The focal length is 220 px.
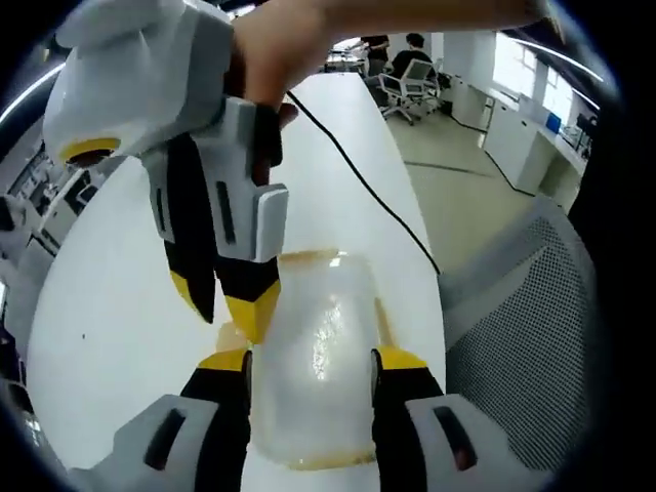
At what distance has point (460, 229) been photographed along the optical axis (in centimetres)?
130.6

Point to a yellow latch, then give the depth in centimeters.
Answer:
(383, 321), 22.4 centimeters

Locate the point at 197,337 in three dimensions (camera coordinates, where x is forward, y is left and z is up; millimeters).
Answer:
(218, 151, -109)

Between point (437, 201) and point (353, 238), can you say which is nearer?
point (353, 238)

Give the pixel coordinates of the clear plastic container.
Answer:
(318, 354)

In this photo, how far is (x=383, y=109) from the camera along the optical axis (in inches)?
95.91

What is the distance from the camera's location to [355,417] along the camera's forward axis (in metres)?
0.164

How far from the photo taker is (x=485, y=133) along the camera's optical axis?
2.196 meters

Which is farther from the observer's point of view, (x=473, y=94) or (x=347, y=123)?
(x=473, y=94)

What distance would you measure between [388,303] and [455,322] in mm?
101

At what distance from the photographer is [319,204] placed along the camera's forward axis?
33.8cm

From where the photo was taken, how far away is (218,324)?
0.229 meters

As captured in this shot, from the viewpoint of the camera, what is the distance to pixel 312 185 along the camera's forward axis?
1.208 feet

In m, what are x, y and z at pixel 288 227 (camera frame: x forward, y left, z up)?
(0.313, 0.047, 0.031)

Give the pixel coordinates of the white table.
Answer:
(97,338)

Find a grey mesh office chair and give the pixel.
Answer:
(511, 329)

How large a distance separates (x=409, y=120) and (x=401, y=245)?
2835 mm

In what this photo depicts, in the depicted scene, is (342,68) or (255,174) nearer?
(255,174)

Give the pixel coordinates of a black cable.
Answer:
(357, 174)

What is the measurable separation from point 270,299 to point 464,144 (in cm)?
297.8

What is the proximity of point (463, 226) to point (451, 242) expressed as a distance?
0.732 ft

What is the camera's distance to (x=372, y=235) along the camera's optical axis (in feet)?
0.970
